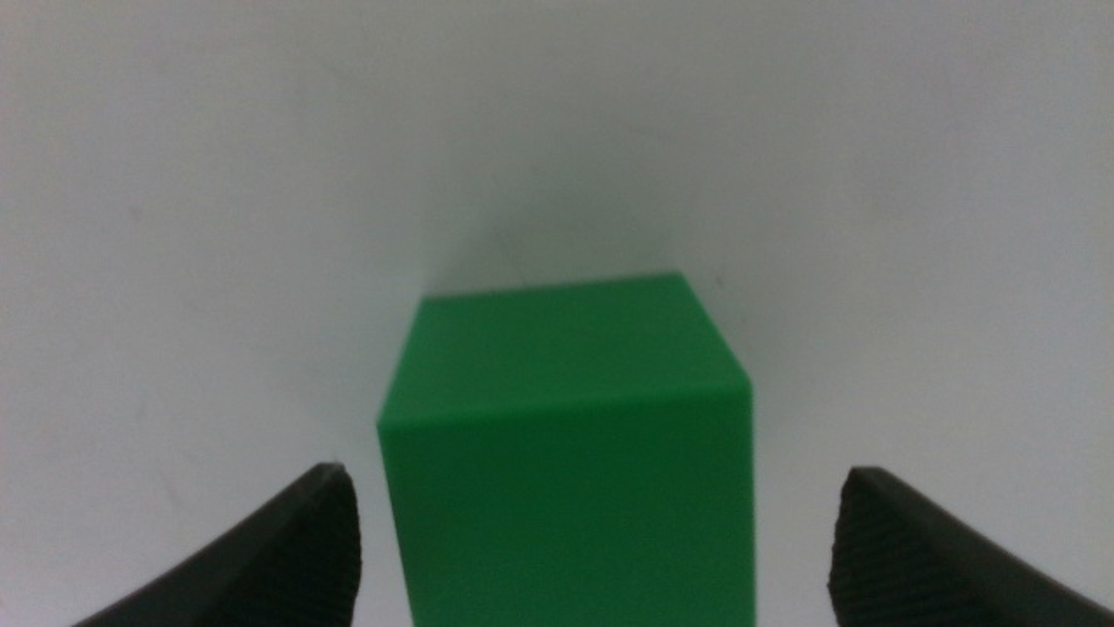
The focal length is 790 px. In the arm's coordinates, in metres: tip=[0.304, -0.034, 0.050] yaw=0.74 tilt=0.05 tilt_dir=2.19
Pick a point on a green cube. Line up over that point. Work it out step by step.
Green cube: pixel (566, 455)
Going straight down, the gripper lands at: (600, 523)
Offset right in the picture ≈ -0.005 m
Offset up in the picture ≈ 0.017 m
Picture right, in the arm's axes = (cos(yaw), sin(yaw)) = (cos(0.74), sin(0.74)) = (0.738, 0.674)
Picture up, in the arm's axes = (-sin(yaw), cos(yaw)) = (-0.674, 0.738)
Move = offset right · picture right + offset up · picture up = -0.005 · (0.738, 0.674) + 0.017 · (-0.674, 0.738) = (-0.015, 0.009) m
New position = tip + move = (0.304, -0.034) + (-0.015, 0.009) = (0.289, -0.025) m
Distance to move = √((-0.015)² + 0.009²) = 0.017 m
Lined up already (within 0.02 m)? 0.017 < 0.02, so yes
